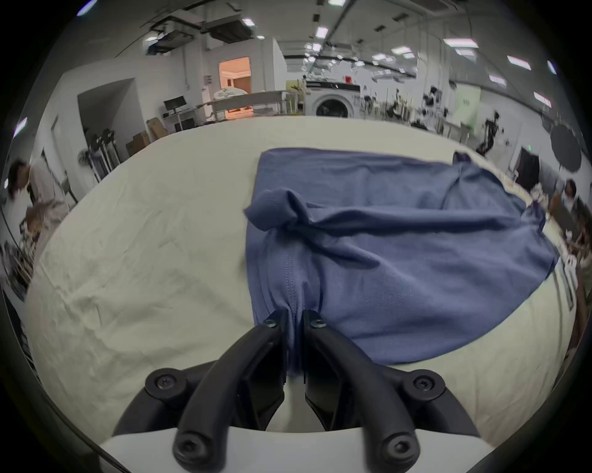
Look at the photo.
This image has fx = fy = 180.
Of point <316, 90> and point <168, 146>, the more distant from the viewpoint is point <316, 90>.
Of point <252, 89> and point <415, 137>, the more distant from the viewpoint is point <252, 89>.
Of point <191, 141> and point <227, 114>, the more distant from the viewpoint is point <227, 114>.
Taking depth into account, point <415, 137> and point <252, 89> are 6.7 m apart.
